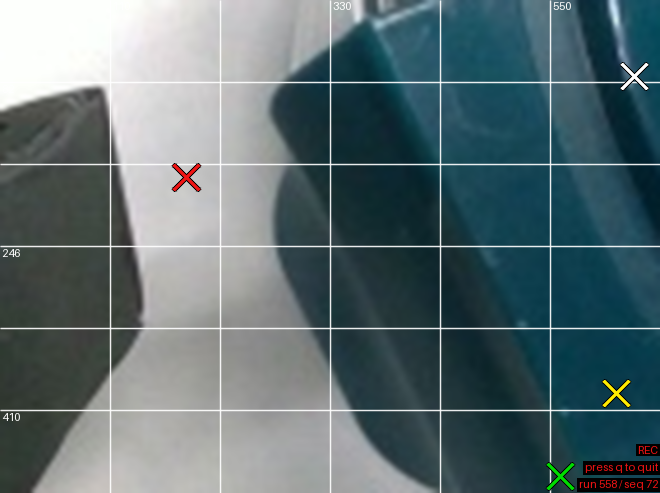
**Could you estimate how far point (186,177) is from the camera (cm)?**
around 14 cm

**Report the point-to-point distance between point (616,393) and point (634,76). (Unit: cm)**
around 3 cm

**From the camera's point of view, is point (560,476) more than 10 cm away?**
nope

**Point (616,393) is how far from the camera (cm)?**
around 8 cm

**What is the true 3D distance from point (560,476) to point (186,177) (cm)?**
around 8 cm

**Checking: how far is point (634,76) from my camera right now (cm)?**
around 9 cm

